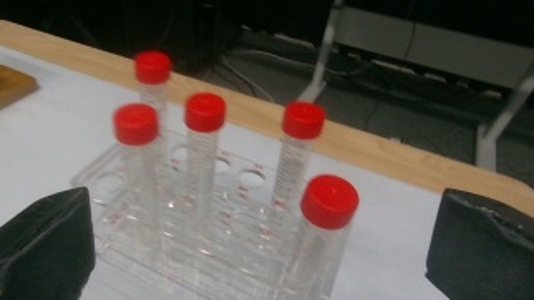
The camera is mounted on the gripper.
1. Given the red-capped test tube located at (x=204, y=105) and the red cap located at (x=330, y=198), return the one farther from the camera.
The red-capped test tube is the more distant one.
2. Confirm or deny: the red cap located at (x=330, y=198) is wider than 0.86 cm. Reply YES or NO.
YES
